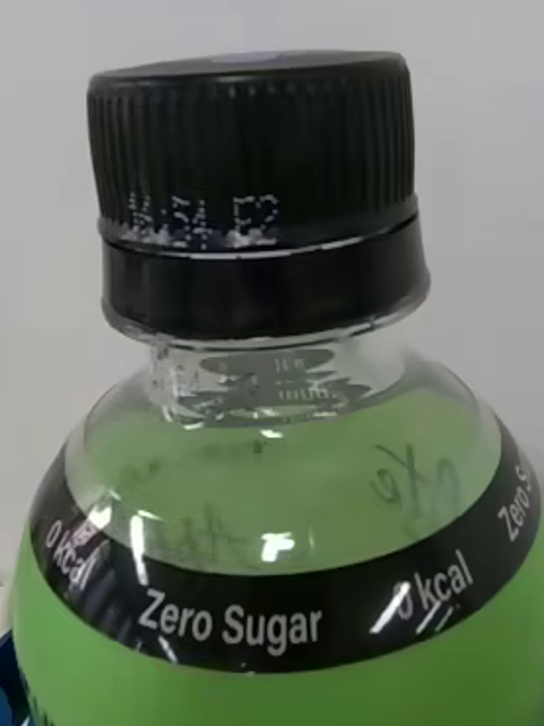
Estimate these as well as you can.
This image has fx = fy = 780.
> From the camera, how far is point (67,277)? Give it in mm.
417 mm
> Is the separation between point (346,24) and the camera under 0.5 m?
yes
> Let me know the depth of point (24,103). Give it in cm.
35.8 cm
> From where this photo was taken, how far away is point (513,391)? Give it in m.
0.367 m
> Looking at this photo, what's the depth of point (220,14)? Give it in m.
0.307 m
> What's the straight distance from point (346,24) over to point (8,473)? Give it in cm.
40.4 cm
